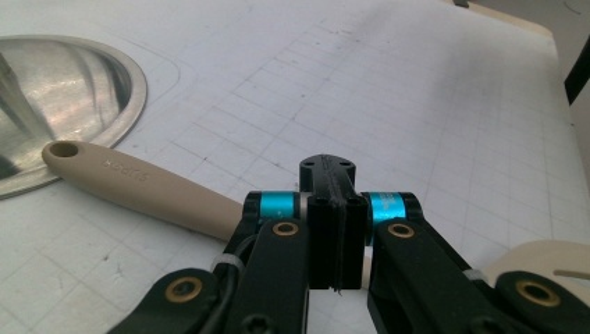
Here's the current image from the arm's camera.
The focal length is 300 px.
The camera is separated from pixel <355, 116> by 21.4 cm.
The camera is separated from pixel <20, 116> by 16.4 cm.
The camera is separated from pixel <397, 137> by 20.7 cm.
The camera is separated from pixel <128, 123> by 17.7 cm.
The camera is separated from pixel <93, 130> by 16.9 cm.
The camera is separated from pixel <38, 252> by 12.7 cm.
